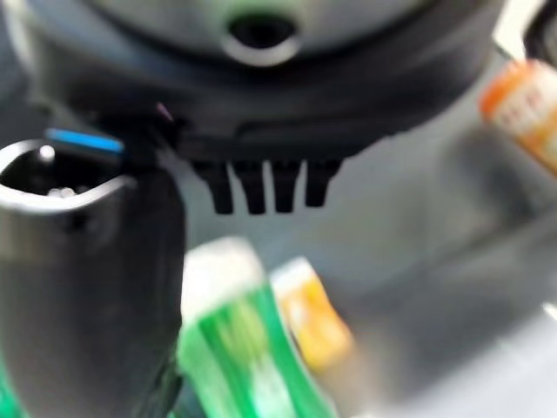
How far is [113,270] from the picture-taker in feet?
0.210

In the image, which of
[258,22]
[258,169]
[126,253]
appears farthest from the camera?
[258,169]

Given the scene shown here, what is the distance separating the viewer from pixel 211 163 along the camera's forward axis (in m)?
0.078

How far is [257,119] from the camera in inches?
2.34

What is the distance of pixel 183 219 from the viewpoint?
0.255 ft

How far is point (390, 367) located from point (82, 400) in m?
0.207

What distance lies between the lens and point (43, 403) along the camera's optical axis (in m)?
0.067

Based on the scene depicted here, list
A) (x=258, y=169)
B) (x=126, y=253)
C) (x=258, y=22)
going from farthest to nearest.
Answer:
1. (x=258, y=169)
2. (x=126, y=253)
3. (x=258, y=22)

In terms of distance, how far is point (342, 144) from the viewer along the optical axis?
69 millimetres

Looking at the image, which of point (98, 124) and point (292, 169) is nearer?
point (98, 124)

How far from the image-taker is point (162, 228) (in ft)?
0.233

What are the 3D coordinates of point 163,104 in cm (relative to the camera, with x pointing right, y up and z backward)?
(-2.4, 2.4, -5.5)

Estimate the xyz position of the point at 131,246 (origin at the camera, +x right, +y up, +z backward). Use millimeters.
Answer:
(-37, -7, -66)

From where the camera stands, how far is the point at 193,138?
0.211 ft

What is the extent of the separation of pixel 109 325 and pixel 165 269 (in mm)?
19

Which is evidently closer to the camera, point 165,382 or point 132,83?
point 132,83

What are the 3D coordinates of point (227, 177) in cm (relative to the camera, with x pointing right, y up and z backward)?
(-1.7, 1.4, -9.0)

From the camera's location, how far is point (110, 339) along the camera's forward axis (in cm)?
6.8

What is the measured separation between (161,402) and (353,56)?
4.78 inches

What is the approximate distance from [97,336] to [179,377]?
3.9 centimetres

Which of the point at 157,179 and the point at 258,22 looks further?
the point at 157,179

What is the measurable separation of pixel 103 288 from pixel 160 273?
1.5 centimetres

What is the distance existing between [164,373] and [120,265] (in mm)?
46
